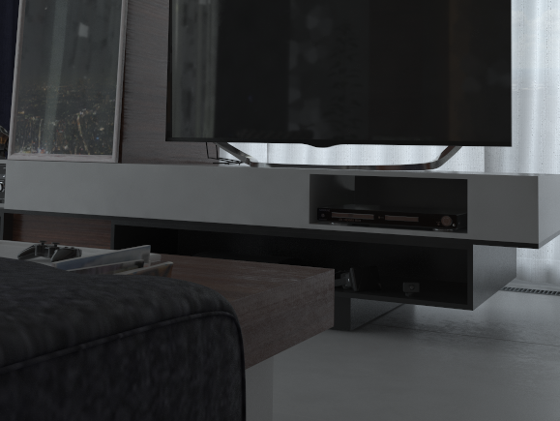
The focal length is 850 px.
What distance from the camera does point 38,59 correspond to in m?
3.18

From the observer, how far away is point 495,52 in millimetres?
2704

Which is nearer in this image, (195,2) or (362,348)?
(362,348)

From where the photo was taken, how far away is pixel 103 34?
3066mm

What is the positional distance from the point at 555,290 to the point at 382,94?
1509 mm

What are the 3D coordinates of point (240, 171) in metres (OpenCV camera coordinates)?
(-0.13, -0.13, 2.83)

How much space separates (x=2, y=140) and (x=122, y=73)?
34.3 inches

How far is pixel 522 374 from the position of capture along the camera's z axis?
234cm

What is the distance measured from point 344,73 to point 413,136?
1.04ft

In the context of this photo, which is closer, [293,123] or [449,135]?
[449,135]

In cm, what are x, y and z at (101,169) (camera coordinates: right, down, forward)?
(-64, -14, 305)

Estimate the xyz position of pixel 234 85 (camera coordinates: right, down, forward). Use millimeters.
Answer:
(-162, -447, 3055)

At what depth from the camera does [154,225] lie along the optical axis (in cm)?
297

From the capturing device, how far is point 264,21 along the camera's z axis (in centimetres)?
300

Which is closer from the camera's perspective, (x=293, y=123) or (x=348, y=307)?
(x=348, y=307)

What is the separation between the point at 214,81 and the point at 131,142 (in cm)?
38

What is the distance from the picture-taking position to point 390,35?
283cm

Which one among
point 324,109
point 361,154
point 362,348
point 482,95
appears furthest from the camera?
point 361,154

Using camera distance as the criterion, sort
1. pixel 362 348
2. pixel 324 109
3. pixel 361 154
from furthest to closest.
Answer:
pixel 361 154 > pixel 324 109 > pixel 362 348

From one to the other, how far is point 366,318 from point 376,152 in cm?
153

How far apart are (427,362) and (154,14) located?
166 centimetres

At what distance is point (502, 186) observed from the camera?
252 centimetres

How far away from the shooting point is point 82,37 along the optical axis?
310 centimetres
